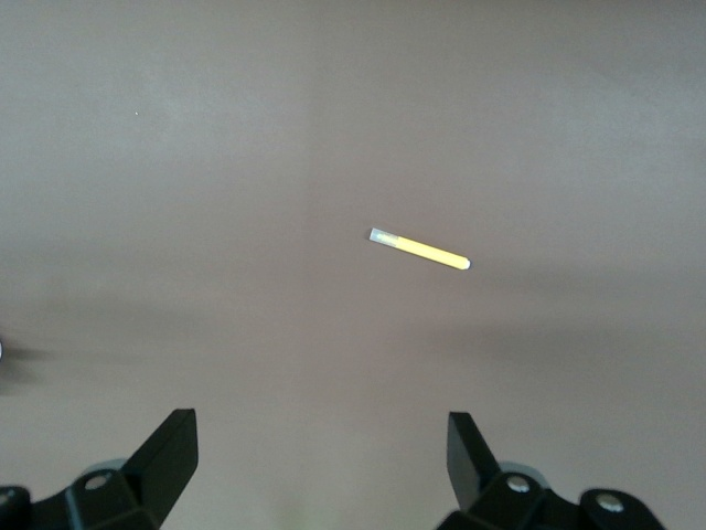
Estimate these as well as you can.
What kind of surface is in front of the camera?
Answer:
A plain, smooth greyish-beige surface
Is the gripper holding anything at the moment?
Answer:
No, its black jaws are open and nothing is between their tips.
Checking: how far is pixel 488,145 from my camera right now in inches?
Answer:
20.3 inches
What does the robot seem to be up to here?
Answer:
Possibly reaching to pick up a small object
Estimate depth: pixel 192,442. Use inches.
Answer:
5.8 inches
If I drew a straight line from the spot at 419,250 to pixel 488,145, how long would it be in inches?
Answer:
6.0 inches
Depth to the spot at 419,250, please. Use inches.
Answer:
21.3 inches
